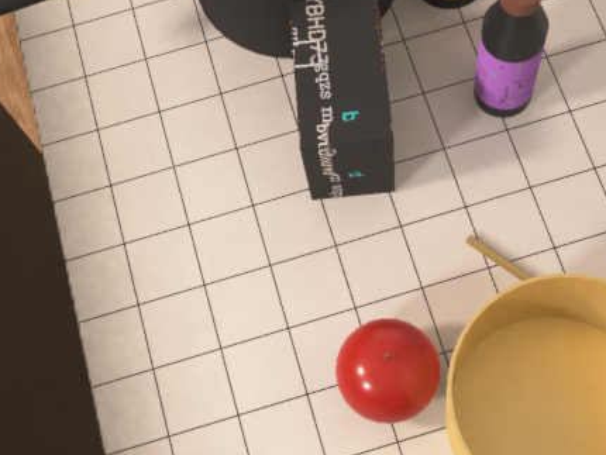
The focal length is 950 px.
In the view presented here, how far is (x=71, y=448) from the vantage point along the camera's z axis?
4.218 feet

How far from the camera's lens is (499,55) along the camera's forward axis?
0.73 metres

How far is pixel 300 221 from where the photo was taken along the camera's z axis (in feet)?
2.63

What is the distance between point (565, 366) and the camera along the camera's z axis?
729 mm

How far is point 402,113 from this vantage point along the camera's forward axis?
83.0 centimetres

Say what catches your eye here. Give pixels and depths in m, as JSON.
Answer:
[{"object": "pot", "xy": [599, 382], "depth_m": 0.722}, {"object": "bottle", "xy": [510, 47], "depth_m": 0.721}]

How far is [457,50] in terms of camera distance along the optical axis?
84.8 cm

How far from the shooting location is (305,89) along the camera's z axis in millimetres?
737

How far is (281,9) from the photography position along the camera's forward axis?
0.79 m
